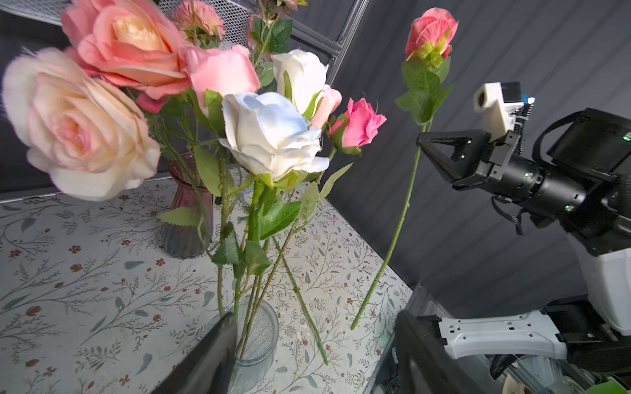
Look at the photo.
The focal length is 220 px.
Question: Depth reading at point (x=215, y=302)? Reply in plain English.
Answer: In camera coordinates, point (x=215, y=302) has a depth of 0.470 m.

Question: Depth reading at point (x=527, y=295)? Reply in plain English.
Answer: In camera coordinates, point (x=527, y=295) has a depth of 0.631 m.

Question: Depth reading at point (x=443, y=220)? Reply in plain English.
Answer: In camera coordinates, point (x=443, y=220) has a depth of 0.726 m.

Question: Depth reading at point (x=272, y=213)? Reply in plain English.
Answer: In camera coordinates, point (x=272, y=213) has a depth of 0.202 m.

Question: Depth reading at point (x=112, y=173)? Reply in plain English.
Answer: In camera coordinates, point (x=112, y=173) has a depth of 0.155 m.

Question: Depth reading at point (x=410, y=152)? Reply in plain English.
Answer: In camera coordinates, point (x=410, y=152) has a depth of 0.745 m.

